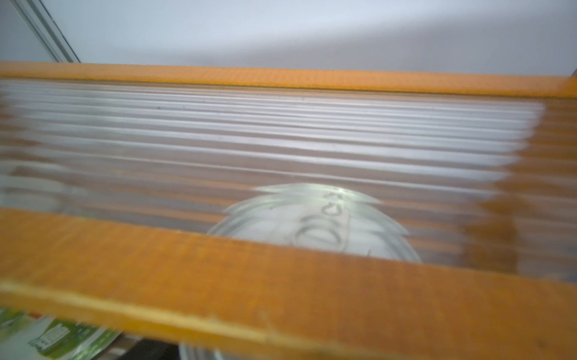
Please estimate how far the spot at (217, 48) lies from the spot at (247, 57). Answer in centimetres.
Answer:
About 5.5 centimetres, straight-line.
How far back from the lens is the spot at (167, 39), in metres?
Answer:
It's 0.350 metres away.
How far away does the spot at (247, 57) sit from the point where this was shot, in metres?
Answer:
Roughly 0.328 metres from the viewpoint.
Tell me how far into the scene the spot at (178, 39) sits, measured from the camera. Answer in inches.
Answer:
It's roughly 13.5 inches from the lens.
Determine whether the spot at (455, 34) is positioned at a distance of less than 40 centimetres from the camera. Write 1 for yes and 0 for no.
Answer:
1
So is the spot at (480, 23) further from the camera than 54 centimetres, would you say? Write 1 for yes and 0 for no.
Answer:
0
